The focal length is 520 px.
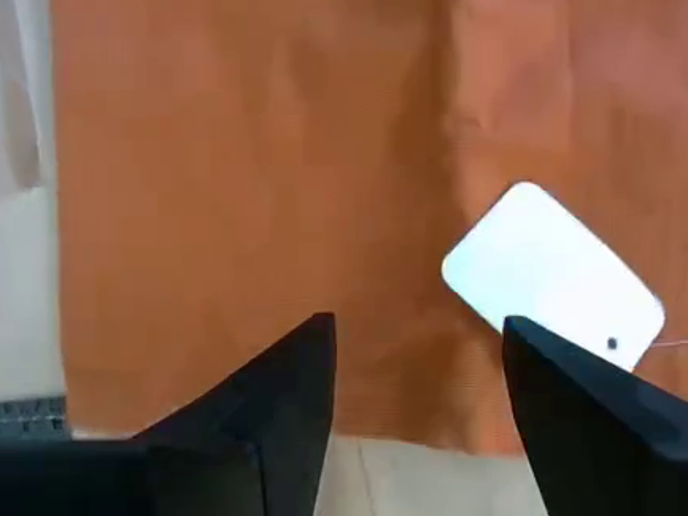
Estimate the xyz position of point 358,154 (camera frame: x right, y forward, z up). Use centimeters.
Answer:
(0.4, 14.3, 2.9)

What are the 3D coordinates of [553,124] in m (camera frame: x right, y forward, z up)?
(0.055, 0.132, 0.035)

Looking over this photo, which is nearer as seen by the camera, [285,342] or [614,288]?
[285,342]

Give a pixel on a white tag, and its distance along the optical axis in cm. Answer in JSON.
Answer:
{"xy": [552, 286], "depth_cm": 13.1}

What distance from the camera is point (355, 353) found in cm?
14.1

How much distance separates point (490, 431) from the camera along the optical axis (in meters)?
0.133

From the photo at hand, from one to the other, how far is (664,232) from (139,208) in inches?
5.83

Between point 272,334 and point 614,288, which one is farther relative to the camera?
point 272,334

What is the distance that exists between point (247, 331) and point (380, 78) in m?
0.082

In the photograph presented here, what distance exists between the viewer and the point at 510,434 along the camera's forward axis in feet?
0.436

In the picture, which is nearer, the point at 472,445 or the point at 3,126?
the point at 472,445

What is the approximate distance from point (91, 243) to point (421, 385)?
0.359ft

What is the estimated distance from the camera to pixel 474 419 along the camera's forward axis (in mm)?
134

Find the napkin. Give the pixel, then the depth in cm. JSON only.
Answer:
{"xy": [264, 200], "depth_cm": 14.9}

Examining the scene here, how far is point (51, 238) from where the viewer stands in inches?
6.54

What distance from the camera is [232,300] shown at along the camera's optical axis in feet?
0.507

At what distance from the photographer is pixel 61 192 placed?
0.544 feet

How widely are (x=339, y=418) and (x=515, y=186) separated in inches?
3.11

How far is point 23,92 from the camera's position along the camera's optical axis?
0.170 metres
